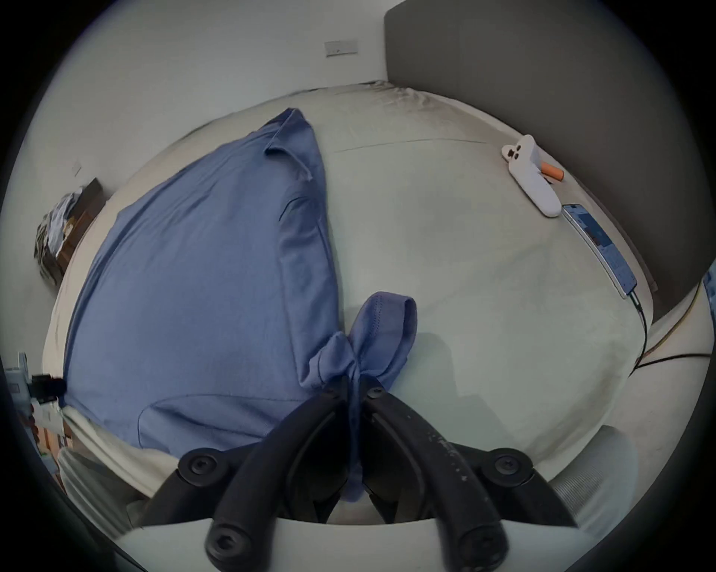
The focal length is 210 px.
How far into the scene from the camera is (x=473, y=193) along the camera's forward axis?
0.622ft

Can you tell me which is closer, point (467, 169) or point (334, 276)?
point (334, 276)

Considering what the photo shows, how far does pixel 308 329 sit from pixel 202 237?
0.190 metres

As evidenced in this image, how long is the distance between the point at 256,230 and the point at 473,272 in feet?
0.667

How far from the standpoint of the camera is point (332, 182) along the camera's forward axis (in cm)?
22.0

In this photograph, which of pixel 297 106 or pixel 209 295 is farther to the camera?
pixel 297 106

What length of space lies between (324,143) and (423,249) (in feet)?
0.812

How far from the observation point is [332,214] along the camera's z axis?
0.642ft

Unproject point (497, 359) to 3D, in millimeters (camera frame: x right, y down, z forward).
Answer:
(98, 51, 122)

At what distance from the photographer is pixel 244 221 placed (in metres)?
0.201

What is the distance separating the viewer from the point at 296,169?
23.0 centimetres

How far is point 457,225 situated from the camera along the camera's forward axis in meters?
0.172

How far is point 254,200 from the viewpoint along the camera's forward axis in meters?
0.213

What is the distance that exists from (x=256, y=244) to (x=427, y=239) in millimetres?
155

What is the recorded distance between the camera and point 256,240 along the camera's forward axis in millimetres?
186

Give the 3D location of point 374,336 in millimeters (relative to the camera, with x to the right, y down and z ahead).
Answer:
(9, 27, 113)

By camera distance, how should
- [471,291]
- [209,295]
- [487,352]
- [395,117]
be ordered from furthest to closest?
[395,117], [209,295], [471,291], [487,352]

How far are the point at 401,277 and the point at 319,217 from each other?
0.092 meters

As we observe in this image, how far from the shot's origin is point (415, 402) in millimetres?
119

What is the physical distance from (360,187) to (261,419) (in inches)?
8.99

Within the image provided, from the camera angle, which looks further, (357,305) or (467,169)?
(467,169)

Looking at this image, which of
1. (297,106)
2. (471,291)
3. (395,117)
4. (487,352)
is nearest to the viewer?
(487,352)

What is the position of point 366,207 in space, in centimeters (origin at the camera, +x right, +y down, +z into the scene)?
(0.7, -7.6, 19.4)
